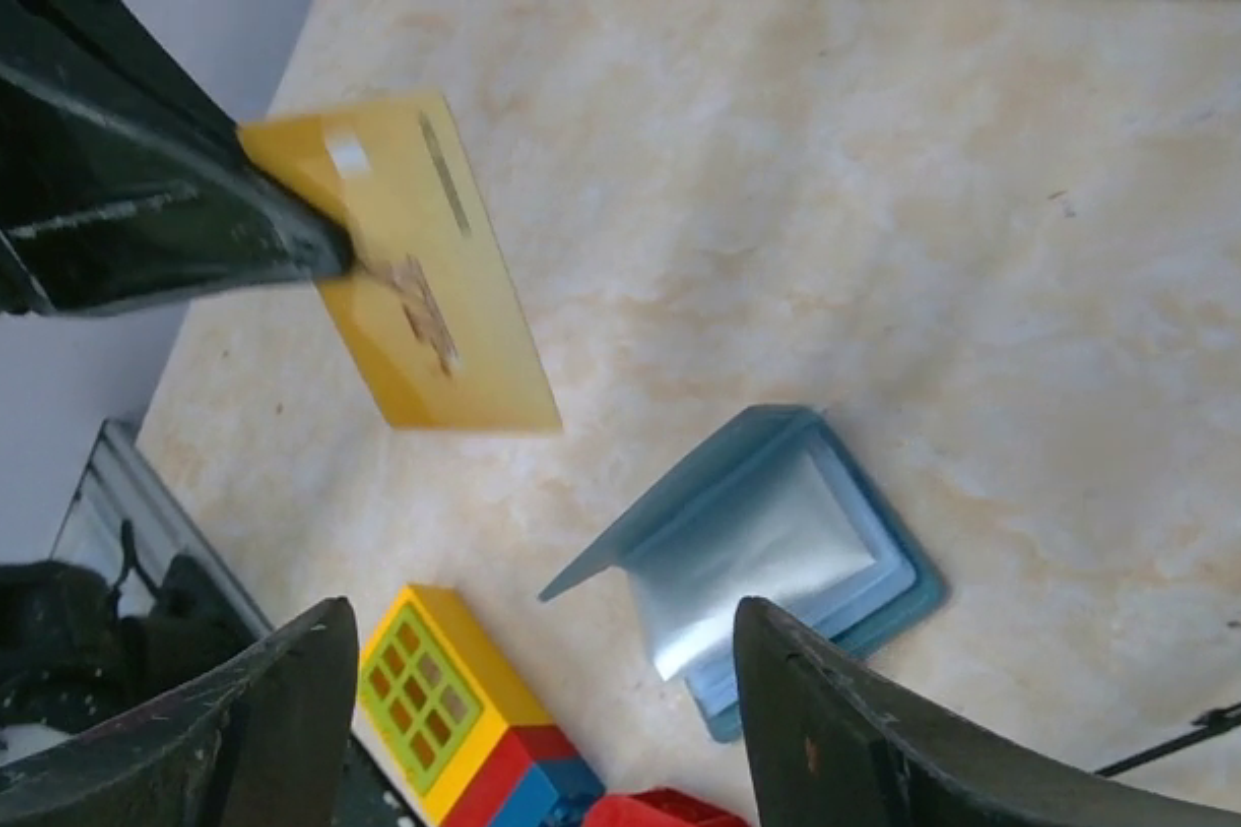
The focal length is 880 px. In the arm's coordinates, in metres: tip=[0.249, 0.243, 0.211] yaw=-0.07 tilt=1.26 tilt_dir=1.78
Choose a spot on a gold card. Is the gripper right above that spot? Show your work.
Gold card: pixel (368, 157)
Going straight down, the gripper lands at: (927, 684)
Error right in the image ≈ -0.032 m
Error up in the image ≈ 0.094 m
Image right, in the arm's axes = (cos(yaw), sin(yaw)) = (cos(-0.07), sin(-0.07)) = (0.998, -0.070)
Image up, in the arm's axes = (-sin(yaw), cos(yaw)) = (0.070, 0.998)
Move = error right × image right + error up × image up = -0.032 × (0.998, -0.070) + 0.094 × (0.070, 0.998) = (-0.025, 0.096) m
Goal = tip + move = (0.249, 0.243) + (-0.025, 0.096) = (0.224, 0.339) m
Length of the move = √((-0.025)² + 0.096²) = 0.099 m
Lined up (within 0.02 m)? 0.099 ≥ 0.02, so no
